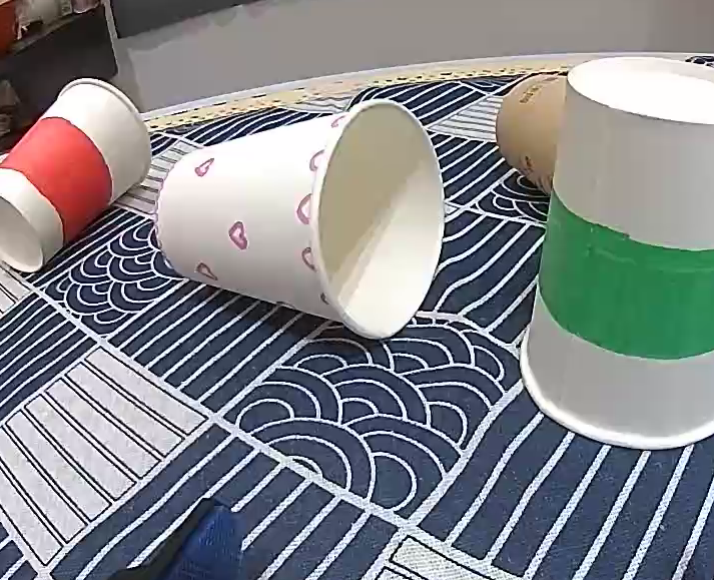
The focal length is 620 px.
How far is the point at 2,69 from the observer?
0.706 metres

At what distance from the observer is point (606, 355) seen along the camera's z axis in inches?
5.68

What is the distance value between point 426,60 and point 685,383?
0.978 metres

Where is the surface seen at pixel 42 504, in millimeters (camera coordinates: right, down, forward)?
(-102, 63, 168)

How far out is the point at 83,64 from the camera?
0.889m

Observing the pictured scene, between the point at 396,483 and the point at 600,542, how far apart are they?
5.5 centimetres

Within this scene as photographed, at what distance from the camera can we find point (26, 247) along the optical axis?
0.921 ft

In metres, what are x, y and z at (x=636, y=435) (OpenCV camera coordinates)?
(0.075, 0.039, 0.151)

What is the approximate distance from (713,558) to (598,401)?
5.2 centimetres

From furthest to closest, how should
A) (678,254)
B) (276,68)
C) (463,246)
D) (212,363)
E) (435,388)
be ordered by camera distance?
(276,68) → (463,246) → (212,363) → (435,388) → (678,254)

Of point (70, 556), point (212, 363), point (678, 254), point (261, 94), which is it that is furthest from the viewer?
point (261, 94)

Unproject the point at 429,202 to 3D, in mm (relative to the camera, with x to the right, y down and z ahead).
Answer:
(26, -32, 221)

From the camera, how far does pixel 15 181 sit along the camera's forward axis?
0.864 ft

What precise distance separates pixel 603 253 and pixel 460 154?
0.197 metres

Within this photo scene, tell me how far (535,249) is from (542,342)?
0.079 metres

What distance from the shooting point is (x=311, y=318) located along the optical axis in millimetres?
221

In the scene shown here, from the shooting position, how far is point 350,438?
0.172 metres

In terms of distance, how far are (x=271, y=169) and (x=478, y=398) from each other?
0.092 meters

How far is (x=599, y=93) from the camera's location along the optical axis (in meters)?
0.124

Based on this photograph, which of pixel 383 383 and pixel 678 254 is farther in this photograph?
pixel 383 383

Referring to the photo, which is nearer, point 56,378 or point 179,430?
point 179,430

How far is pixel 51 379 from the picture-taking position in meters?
0.218

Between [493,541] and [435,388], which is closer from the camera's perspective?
[493,541]
